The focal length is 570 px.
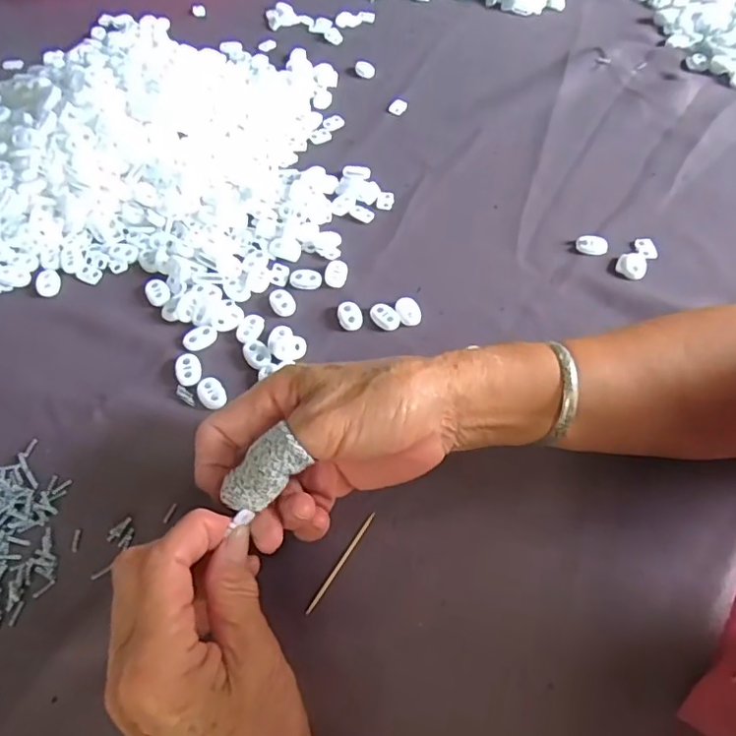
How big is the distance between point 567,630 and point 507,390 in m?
0.122

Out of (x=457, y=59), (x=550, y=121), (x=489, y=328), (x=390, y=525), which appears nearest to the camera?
(x=390, y=525)

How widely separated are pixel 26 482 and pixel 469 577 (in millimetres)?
253

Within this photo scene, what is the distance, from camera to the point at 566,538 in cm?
30.0

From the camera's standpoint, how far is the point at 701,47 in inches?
22.59

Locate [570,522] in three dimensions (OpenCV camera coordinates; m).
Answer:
(0.107, 0.082, 0.302)

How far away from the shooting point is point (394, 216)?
1.474 feet

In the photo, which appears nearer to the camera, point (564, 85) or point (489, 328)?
point (489, 328)

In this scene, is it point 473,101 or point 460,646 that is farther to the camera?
point 473,101

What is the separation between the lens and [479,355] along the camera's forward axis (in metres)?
0.282

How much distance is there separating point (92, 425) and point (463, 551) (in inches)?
9.06

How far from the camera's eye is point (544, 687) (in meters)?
0.269

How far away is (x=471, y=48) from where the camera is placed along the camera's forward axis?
0.576m

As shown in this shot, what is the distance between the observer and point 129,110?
450mm

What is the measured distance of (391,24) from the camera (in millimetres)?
608

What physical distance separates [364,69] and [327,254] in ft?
0.824

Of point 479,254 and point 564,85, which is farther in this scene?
point 564,85

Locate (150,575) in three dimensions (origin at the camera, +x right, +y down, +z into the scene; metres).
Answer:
(-0.084, 0.080, 0.220)

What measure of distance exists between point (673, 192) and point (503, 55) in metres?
0.232

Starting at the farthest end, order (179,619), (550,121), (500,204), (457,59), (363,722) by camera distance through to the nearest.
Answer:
(457,59), (550,121), (500,204), (363,722), (179,619)

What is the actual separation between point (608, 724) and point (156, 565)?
21.7 cm

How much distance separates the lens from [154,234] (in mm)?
427

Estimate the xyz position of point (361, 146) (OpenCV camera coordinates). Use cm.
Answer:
(-0.6, -19.5, 50.2)
